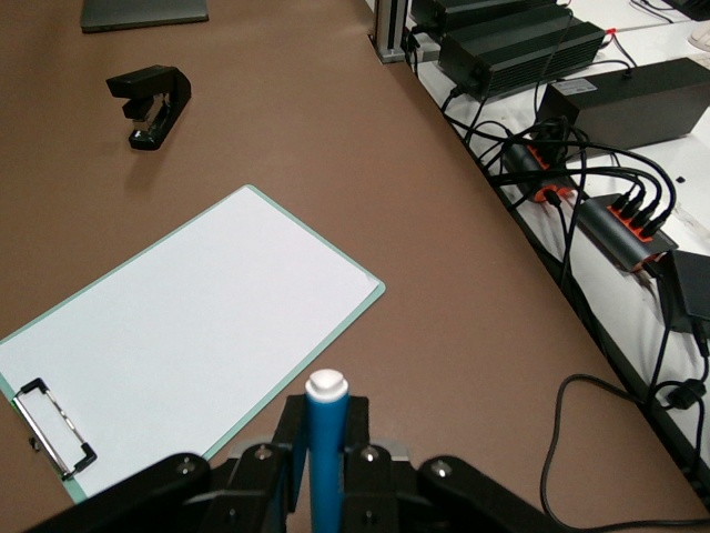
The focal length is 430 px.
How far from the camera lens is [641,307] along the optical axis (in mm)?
447

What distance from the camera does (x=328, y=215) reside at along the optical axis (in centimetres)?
49.7

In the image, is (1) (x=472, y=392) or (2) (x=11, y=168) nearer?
(1) (x=472, y=392)

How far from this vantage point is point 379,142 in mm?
580

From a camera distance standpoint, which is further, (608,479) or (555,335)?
(555,335)

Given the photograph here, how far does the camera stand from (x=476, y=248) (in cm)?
47.6

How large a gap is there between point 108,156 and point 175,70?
149 mm

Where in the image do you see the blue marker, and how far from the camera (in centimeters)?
[326,462], 15.6 centimeters

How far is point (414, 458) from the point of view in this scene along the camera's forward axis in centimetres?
34.4

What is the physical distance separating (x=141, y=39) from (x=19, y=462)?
67.7 cm

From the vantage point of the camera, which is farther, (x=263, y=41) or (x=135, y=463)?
(x=263, y=41)

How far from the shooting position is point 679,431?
1.216ft

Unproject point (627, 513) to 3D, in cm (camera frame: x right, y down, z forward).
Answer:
(20.6, 18.7, 32.5)

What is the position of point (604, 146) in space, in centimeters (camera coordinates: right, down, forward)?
(26.3, -13.1, 45.5)

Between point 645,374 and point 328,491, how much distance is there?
14.71 inches

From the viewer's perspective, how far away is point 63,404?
357mm

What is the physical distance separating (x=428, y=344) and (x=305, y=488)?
163 millimetres

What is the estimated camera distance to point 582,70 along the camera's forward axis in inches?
28.18
